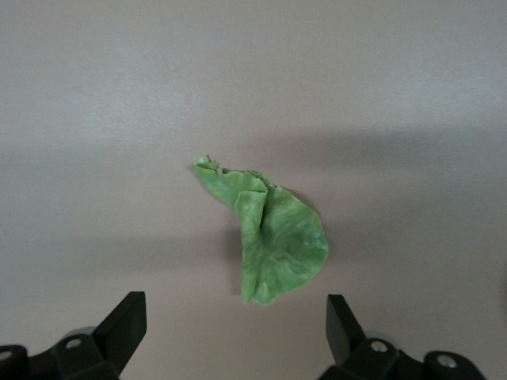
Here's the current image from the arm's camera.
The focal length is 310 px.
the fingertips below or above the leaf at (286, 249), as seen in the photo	below
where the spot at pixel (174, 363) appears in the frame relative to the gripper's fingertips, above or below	below
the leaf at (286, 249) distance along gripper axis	116 millimeters
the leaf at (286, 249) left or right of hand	right
